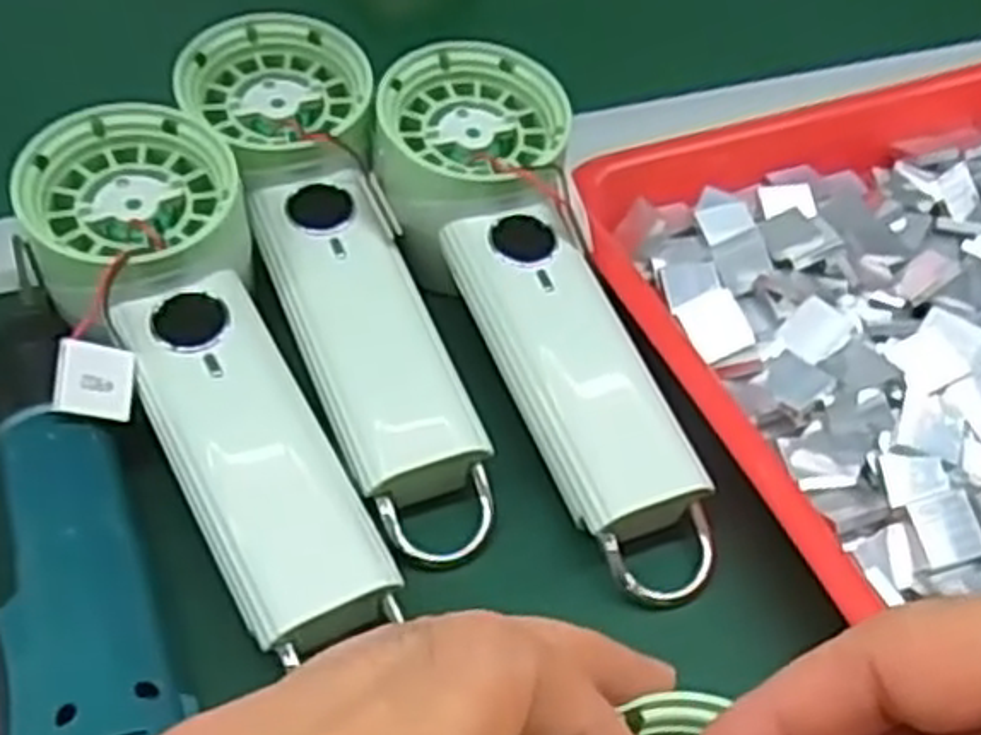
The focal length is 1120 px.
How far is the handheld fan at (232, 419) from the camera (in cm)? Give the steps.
Edges: (91, 107), (312, 652)
True size ≈ 17.0 cm
Size in the image = √((312 − 91)² + (652 − 107)²) = 588 px
Distance from the camera = focal length × true size / size in the image = 1120 × 17.0 / 588 = 32.4 cm
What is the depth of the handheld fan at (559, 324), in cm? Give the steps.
Edges: (435, 42), (649, 606)
True size ≈ 18.9 cm
Size in the image = √((649 − 435)² + (606 − 42)²) = 603 px
Distance from the camera = focal length × true size / size in the image = 1120 × 18.9 / 603 = 35.1 cm
